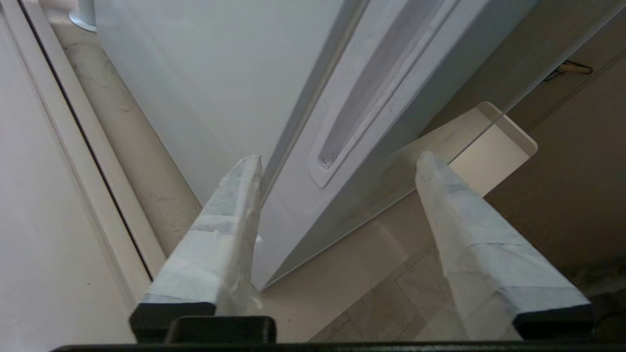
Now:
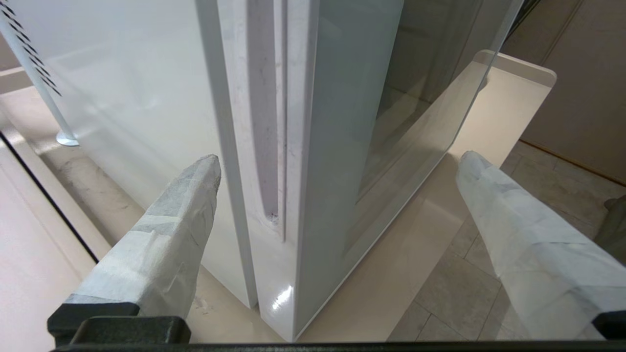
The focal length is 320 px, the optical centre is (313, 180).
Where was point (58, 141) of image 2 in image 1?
[71, 18]
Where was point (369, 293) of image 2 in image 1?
[335, 270]
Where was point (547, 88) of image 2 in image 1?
[526, 155]
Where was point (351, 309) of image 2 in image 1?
[315, 278]
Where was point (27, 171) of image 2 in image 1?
[29, 35]
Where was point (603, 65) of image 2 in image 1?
[567, 158]
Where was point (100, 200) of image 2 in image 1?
[101, 94]
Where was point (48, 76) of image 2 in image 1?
out of view
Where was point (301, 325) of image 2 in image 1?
[275, 275]
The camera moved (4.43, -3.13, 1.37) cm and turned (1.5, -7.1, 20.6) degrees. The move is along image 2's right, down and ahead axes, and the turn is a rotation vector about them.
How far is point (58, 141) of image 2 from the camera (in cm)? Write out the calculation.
Same point in image 1: (71, 18)
Lens distortion: small
Corrected for the turn = (71, 18) rotated by (-1.5, 7.1, -20.6) degrees = (95, 121)
Shift in x = 95 − 58 = 37 px
Pixels from centre = 95 − 313 = -218 px
Depth = (focal length × move right − pixels from centre × move ahead) ÷ shift = (320 × 4.43 − (-218) × 1.37) ÷ 37 = (1417.6 − (-298.66)) ÷ 37 = 1716.26 ÷ 37 = 46.4 cm
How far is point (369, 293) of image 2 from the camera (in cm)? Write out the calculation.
Same point in image 1: (335, 270)
Lens distortion: small
Corrected for the turn = (335, 270) rotated by (-1.5, 7.1, -20.6) degrees = (408, 260)
Shift in x = 408 − 369 = 39 px
Pixels from centre = 408 − 313 = 95 px
Depth = (focal length × move right − pixels from centre × move ahead) ÷ shift = (320 × 4.43 − 95 × 1.37) ÷ 39 = (1417.6 − 130.15) ÷ 39 = 1287.45 ÷ 39 = 33.0 cm
